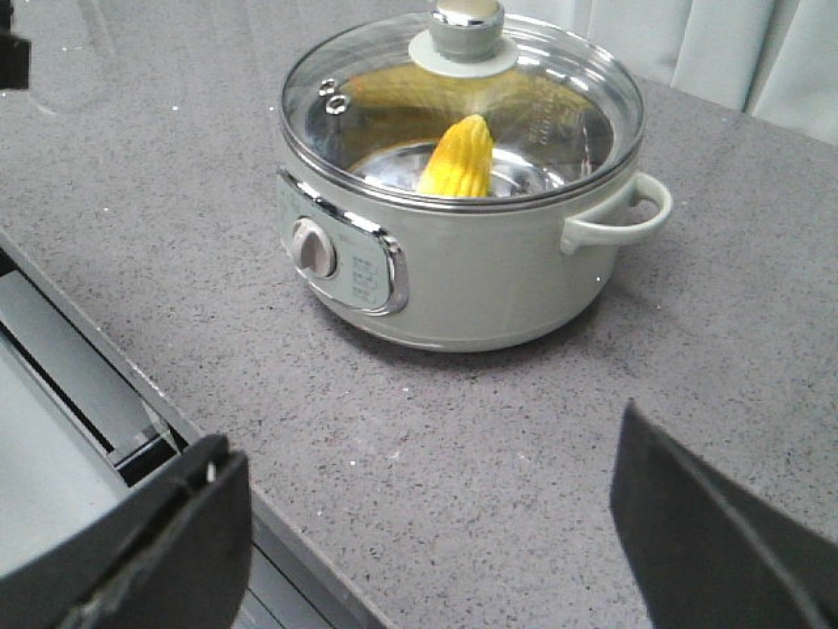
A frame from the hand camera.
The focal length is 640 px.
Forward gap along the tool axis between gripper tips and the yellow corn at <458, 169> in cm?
around 35.7 cm
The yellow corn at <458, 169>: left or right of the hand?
right
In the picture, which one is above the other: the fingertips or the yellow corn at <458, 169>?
the yellow corn at <458, 169>
